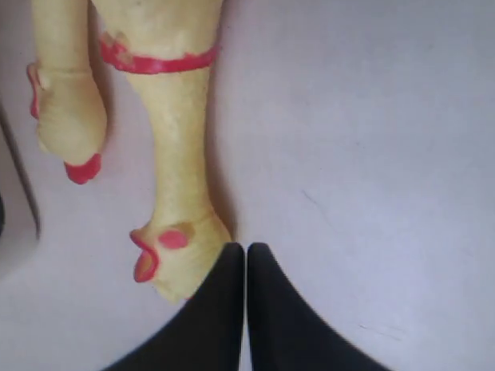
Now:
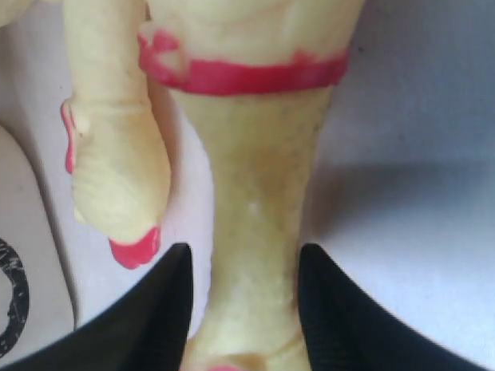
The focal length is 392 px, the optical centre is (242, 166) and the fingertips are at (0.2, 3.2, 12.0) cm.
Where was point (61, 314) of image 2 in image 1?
[27, 225]
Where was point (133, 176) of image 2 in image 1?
[82, 119]
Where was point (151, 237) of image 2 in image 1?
[94, 160]
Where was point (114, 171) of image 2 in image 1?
[68, 115]
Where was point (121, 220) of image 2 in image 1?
[74, 148]
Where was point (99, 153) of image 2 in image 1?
[57, 103]
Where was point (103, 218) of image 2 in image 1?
[61, 146]
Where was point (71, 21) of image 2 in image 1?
[36, 14]
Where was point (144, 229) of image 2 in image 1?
[90, 155]
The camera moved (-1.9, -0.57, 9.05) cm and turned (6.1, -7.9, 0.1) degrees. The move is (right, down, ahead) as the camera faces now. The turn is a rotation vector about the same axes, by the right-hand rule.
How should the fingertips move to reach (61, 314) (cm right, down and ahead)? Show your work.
Match in image 1: (27, 225)
Lens distortion: small
With the camera's turn undone = (27, 225) rotated by (-6.1, 7.9, -0.1) degrees = (89, 264)
Disparity in y = 264 - 314 = -50 px
Pixels from centre = 264 - 166 = 98 px
Depth = (focal length * move down - pixels from centre * move ahead) / disparity = (392 * (-0.57) - 98 * 9.05) / (-50) = (-223.44 - 886.9) / (-50) = -1110.34 / (-50) = 22.2 cm
Right of the camera = (x - centre x) * depth / focal length = (61 - 242) * 22.2 / 392 = -10.3 cm
Down from the camera = (y - centre y) * depth / focal length = (314 - 166) * 22.2 / 392 = 8.4 cm
Offset = (right, down, depth) - fingertips = (-10.3, 8.4, 22.2) - (0.2, 3.2, 12.0) = (-10.5, 5.2, 10.2) cm
Between the fingers? no
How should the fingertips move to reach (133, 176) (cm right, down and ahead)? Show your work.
Match in image 1: (82, 119)
Lens distortion: small
With the camera's turn undone = (82, 119) rotated by (-6.1, 7.9, -0.1) degrees = (143, 162)
Disparity in y = 162 - 176 = -14 px
Pixels from centre = 162 - 166 = -4 px
Depth = (focal length * move down - pixels from centre * move ahead) / disparity = (392 * (-0.57) - (-4) * 9.05) / (-14) = (-223.44 - (-36.2)) / (-14) = -187.24 / (-14) = 13.4 cm
Right of the camera = (x - centre x) * depth / focal length = (133 - 242) * 13.4 / 392 = -3.7 cm
Down from the camera = (y - centre y) * depth / focal length = (176 - 166) * 13.4 / 392 = 0.3 cm
Offset = (right, down, depth) - fingertips = (-3.7, 0.3, 13.4) - (0.2, 3.2, 12.0) = (-3.9, -2.9, 1.4) cm
Between the fingers? no
